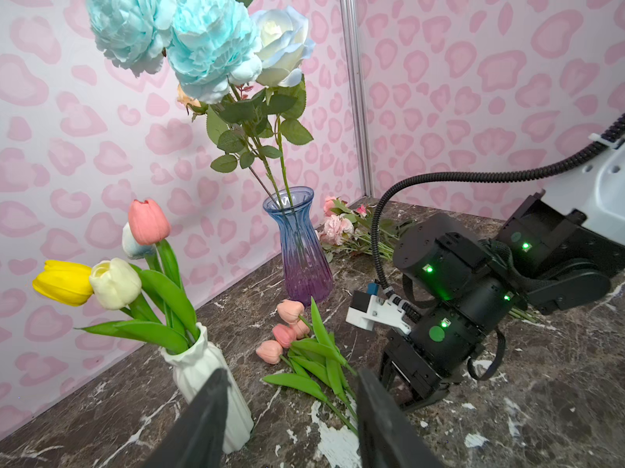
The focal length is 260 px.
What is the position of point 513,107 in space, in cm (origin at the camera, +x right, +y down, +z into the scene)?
(45.2, -26.8, 63.5)

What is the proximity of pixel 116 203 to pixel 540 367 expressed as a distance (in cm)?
76.2

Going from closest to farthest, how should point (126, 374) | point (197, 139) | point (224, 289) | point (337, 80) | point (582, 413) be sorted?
point (582, 413) < point (126, 374) < point (197, 139) < point (224, 289) < point (337, 80)

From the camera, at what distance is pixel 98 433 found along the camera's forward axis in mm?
407

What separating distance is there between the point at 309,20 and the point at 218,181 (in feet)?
1.600

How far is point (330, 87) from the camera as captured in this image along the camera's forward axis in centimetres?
81.6

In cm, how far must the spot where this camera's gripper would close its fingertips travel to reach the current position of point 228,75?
21.3

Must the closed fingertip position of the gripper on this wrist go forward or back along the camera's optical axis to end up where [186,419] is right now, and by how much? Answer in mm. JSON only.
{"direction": "back", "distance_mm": 29}

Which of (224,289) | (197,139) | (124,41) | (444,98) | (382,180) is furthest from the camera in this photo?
(382,180)

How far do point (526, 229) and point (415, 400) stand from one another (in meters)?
0.196

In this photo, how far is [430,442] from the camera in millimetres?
334

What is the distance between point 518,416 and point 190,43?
0.507 metres

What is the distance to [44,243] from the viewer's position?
0.446m

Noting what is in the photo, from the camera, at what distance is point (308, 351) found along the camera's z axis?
434 millimetres

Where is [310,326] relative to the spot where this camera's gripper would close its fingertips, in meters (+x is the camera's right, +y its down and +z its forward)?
(0.002, 0.117, 0.412)

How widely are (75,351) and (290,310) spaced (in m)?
0.469

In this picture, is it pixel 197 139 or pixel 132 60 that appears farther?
pixel 197 139

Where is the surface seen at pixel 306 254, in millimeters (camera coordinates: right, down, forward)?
(-16, 39, 524)

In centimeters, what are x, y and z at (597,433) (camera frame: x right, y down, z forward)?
(31.5, 20.8, 32.1)

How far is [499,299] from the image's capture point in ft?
0.913

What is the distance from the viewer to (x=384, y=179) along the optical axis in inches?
38.10

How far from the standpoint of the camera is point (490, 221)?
0.695 metres

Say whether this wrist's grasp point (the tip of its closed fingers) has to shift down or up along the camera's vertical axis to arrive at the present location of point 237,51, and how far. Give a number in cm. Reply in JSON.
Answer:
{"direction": "up", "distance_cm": 18.3}

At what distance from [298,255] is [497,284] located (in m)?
0.326

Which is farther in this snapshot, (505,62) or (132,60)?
(505,62)

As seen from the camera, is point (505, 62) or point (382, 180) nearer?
point (505, 62)

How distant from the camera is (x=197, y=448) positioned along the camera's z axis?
0.203 ft
